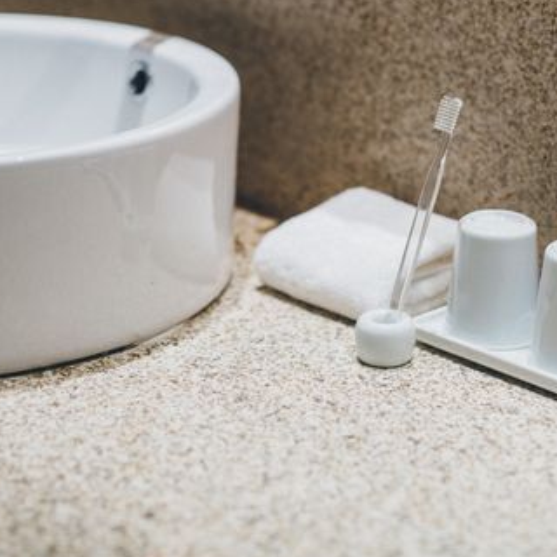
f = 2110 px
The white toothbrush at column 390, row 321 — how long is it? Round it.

0.2 metres

